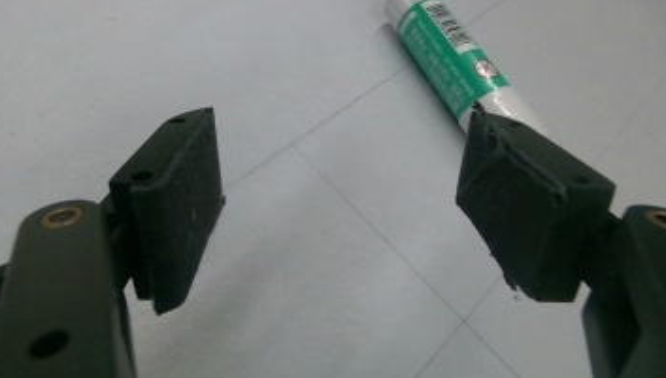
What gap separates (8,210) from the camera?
13.4 centimetres

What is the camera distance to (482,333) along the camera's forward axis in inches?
5.76

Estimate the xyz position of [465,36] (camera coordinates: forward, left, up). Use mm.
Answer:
(179, -57, 66)

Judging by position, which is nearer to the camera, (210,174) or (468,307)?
(210,174)

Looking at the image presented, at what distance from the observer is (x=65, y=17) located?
6.93 inches

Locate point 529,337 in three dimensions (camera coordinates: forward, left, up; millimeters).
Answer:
(149, -69, -52)

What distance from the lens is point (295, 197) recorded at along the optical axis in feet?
0.515

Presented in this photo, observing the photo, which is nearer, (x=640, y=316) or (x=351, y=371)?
(x=640, y=316)

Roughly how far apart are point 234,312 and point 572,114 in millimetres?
181

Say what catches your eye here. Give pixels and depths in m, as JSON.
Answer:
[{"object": "tube", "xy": [453, 51], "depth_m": 0.175}]

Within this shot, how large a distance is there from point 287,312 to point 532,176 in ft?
0.292

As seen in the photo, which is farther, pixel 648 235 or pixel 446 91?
pixel 446 91

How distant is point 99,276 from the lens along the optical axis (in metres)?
0.060

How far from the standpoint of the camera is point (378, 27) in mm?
208

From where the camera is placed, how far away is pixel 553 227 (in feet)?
0.256

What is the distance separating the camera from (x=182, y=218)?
8.2 cm

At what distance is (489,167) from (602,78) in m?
0.171

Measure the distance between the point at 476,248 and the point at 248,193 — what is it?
90 mm
